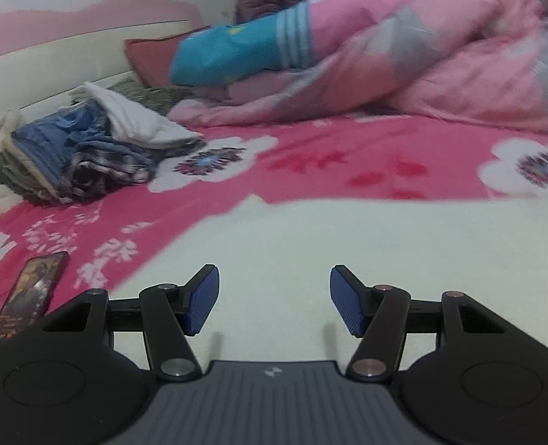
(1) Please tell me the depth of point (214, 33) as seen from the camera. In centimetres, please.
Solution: About 75.7 cm
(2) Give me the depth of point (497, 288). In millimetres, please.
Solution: About 170 mm
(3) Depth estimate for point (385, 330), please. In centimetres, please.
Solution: About 7.1 cm
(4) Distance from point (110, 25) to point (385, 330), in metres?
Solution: About 1.389 m
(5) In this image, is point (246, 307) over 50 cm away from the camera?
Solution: No
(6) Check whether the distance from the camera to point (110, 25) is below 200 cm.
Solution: Yes
